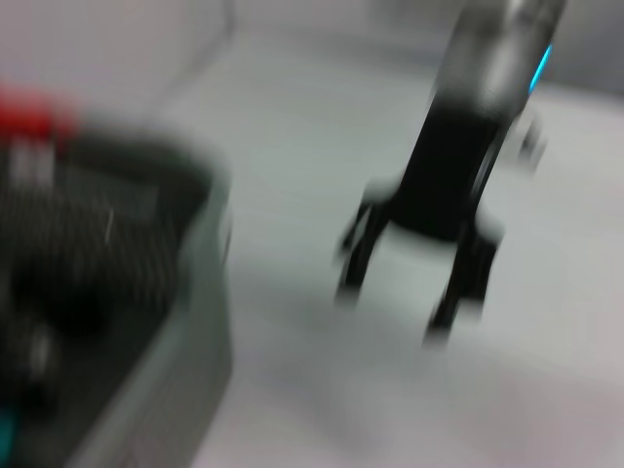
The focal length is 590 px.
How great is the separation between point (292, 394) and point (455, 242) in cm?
19.8

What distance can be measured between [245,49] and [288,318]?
0.41m

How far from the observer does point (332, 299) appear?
0.48 meters

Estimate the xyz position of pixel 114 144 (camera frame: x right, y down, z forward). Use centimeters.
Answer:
(-11.1, -5.4, 34.8)

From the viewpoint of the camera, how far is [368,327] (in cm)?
46.3

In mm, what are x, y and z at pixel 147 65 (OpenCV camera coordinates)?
(-166, -182, 630)

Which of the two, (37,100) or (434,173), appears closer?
(434,173)

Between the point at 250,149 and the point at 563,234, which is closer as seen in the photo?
the point at 563,234

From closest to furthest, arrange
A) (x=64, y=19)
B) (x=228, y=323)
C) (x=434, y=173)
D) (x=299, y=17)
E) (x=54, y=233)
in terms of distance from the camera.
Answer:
(x=434, y=173) → (x=228, y=323) → (x=54, y=233) → (x=64, y=19) → (x=299, y=17)

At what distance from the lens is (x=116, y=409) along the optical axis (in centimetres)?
24.9

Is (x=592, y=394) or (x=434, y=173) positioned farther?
(x=592, y=394)

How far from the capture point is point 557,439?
1.325 feet

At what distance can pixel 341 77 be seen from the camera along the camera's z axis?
27.59 inches

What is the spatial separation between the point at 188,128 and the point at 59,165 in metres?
0.26

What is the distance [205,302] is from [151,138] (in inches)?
3.84

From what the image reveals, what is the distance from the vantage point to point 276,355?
44.5 cm

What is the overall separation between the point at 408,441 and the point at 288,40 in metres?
0.54

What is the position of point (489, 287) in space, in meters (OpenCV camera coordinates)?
(0.151, 0.040, 0.489)

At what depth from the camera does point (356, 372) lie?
1.429 ft

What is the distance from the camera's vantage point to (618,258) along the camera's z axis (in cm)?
51.0

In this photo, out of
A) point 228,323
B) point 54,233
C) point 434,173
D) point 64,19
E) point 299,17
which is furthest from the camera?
point 299,17

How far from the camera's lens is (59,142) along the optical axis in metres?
0.37

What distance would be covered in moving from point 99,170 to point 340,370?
0.715ft
